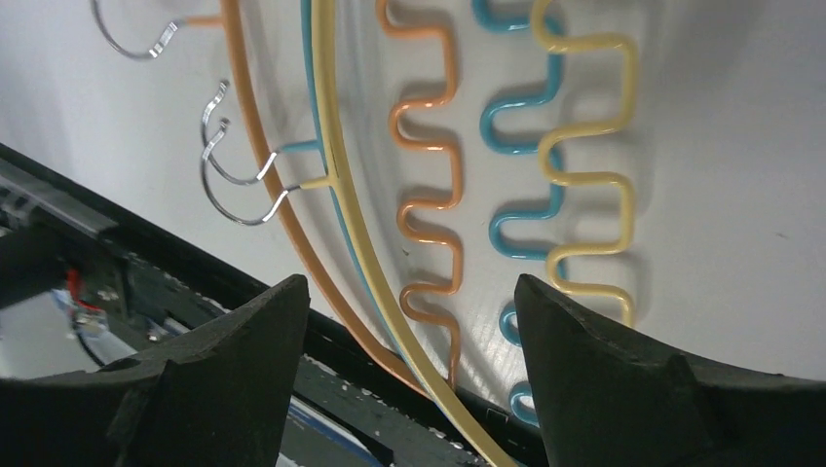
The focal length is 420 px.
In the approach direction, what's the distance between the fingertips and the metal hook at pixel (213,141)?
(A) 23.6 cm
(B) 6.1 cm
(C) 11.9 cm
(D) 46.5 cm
(C)
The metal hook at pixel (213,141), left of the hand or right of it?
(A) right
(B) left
(B)
